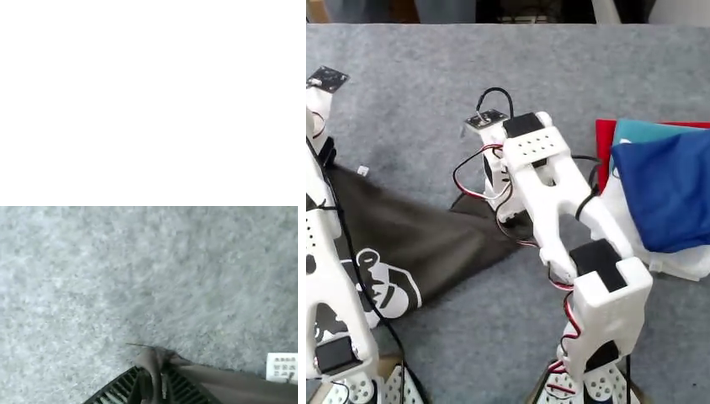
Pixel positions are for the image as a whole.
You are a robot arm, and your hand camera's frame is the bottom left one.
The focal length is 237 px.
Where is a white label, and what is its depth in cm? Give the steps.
Pixel: (284, 367)
Edge pixels: (284, 352), (284, 383)
Apparent size = 383 - 352 = 31 px
Actual size ≈ 1.5 cm
Depth = focal length × actual size / apparent size = 237 × 1.5 / 31 = 11.5 cm
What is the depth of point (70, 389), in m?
0.13
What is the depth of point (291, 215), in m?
0.09
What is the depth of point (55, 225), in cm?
10.2
